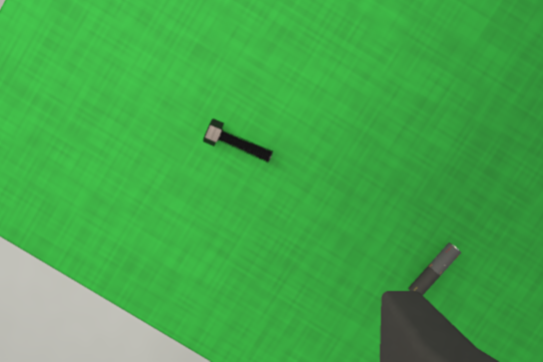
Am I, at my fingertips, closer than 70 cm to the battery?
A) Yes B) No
A)
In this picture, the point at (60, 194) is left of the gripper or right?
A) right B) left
B)
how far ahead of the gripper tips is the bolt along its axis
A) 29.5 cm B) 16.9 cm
A)
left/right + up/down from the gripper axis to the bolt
Right by 1.0 cm, up by 0.2 cm
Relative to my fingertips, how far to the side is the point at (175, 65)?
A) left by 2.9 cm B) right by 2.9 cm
A)
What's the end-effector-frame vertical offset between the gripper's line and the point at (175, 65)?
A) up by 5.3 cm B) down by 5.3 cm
A)
